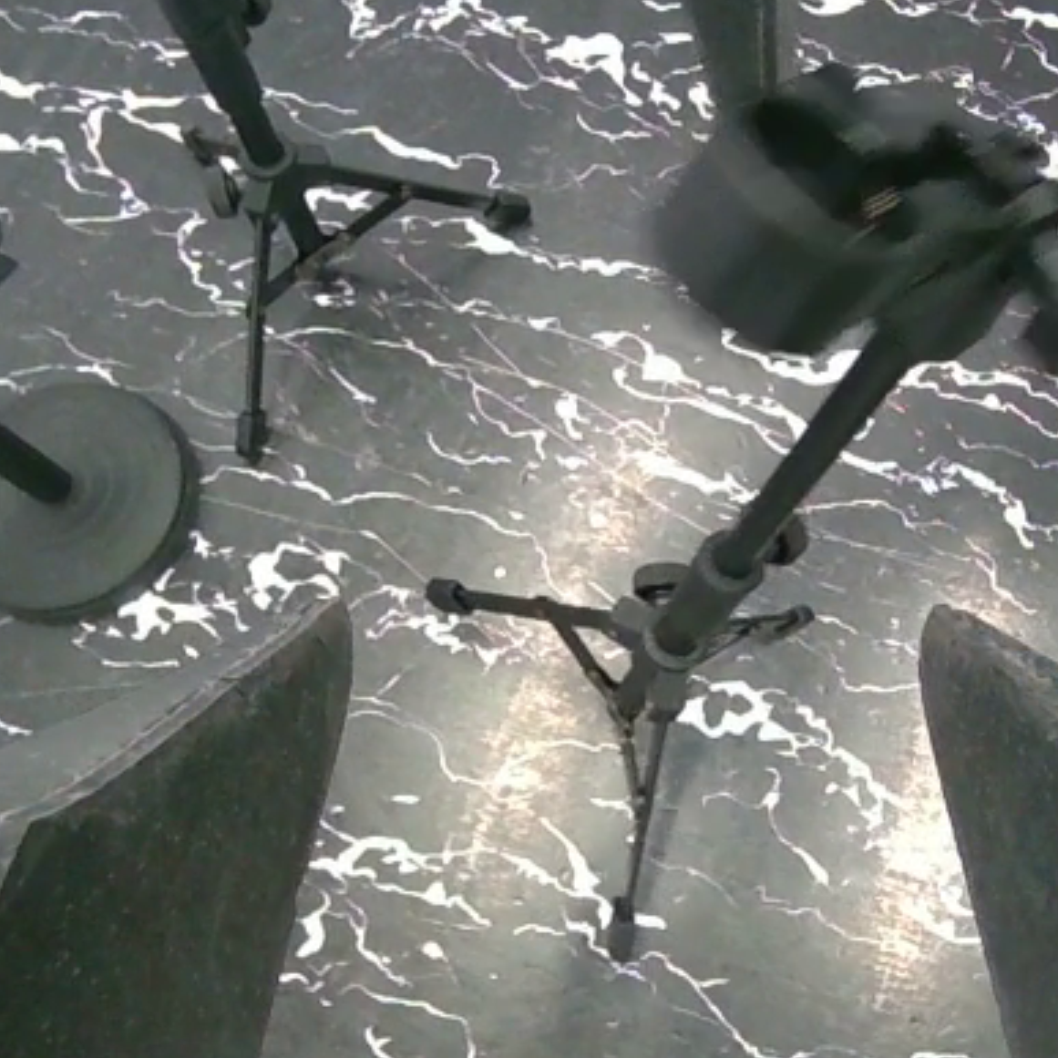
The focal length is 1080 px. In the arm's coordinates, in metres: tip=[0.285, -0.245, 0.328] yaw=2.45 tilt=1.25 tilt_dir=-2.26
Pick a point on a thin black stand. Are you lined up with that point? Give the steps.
Thin black stand: pixel (676, 621)
Going straight down, the gripper lands at: (628, 821)
Gap right in the image ≈ 0.014 m
Gap up in the image ≈ 0.046 m
Image right, in the arm's axes = (cos(yaw), sin(yaw)) = (cos(2.45), sin(2.45)) = (-0.770, 0.638)
Image up, in the arm's axes = (-sin(yaw), cos(yaw)) = (-0.638, -0.770)
Move = gap right × image right + gap up × image up = 0.014 × (-0.770, 0.638) + 0.046 × (-0.638, -0.770) = (-0.040, -0.026) m
New position = tip + move = (0.285, -0.245) + (-0.040, -0.026) = (0.245, -0.271) m
Length of the move = √((-0.040)² + (-0.026)²) = 0.048 m
Lined up (within 0.02 m)? 0.048 ≥ 0.02, so no
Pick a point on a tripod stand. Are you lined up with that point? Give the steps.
Tripod stand: pixel (214, 6)
Going straight down, the gripper lands at: (628, 821)
Gap right in the image ≈ -0.141 m
Gap up in the image ≈ 0.242 m
Image right, in the arm's axes = (cos(yaw), sin(yaw)) = (cos(2.45), sin(2.45)) = (-0.770, 0.638)
Image up, in the arm's axes = (-sin(yaw), cos(yaw)) = (-0.638, -0.770)
Move = gap right × image right + gap up × image up = -0.141 × (-0.770, 0.638) + 0.242 × (-0.638, -0.770) = (-0.046, -0.276) m
New position = tip + move = (0.285, -0.245) + (-0.046, -0.276) = (0.239, -0.521) m
Length of the move = √((-0.046)² + (-0.276)²) = 0.280 m
Lined up (within 0.02 m)? 0.280 ≥ 0.02, so no
